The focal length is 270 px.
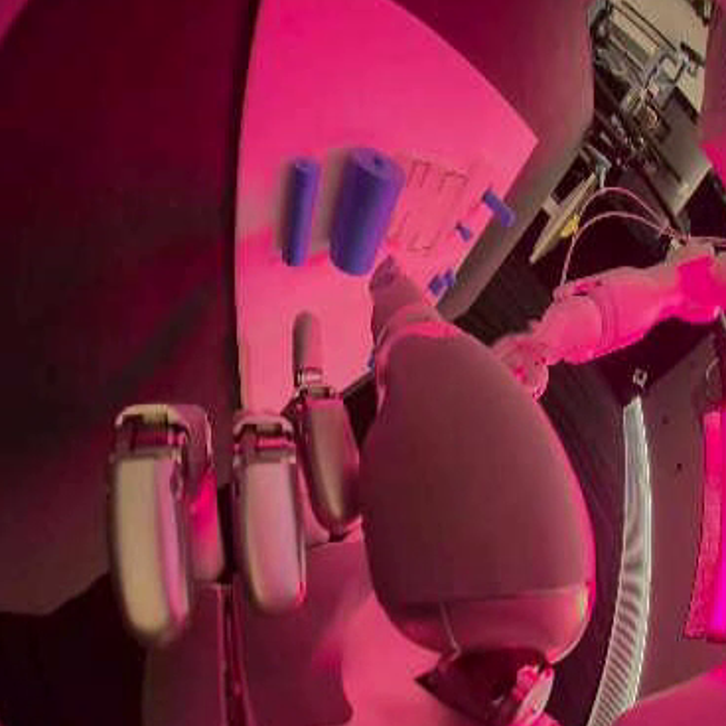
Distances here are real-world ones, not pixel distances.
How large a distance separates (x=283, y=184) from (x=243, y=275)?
4.7 cm

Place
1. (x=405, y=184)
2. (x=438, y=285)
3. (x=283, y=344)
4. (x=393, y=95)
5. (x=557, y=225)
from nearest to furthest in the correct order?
(x=393, y=95)
(x=405, y=184)
(x=283, y=344)
(x=438, y=285)
(x=557, y=225)

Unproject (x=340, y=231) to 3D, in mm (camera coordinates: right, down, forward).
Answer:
(-14, -64, 155)

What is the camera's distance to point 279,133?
0.331 ft

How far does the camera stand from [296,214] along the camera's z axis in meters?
0.123

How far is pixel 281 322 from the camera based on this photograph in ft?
0.650

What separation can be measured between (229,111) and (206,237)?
0.163 feet

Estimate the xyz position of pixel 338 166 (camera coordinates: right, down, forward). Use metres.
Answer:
(-0.014, -0.090, 0.137)

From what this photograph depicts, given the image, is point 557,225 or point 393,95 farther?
point 557,225

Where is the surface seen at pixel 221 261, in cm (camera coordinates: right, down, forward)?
(-7.5, -4.4, 12.8)

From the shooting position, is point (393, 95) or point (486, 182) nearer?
point (393, 95)

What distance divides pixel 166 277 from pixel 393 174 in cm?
12.3

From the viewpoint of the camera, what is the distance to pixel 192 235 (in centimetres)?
10.6

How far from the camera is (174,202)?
0.090 m

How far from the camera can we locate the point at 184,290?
12.1 cm

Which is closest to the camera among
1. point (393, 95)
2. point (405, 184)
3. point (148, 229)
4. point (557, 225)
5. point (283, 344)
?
point (148, 229)

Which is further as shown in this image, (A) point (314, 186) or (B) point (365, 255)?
(B) point (365, 255)

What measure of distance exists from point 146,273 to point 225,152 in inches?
2.25

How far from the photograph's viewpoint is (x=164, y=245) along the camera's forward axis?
9.8 cm

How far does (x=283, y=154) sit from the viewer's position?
11.0cm

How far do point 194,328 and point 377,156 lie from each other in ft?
0.433

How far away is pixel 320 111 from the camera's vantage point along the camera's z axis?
106 mm

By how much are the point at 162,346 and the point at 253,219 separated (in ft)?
0.258
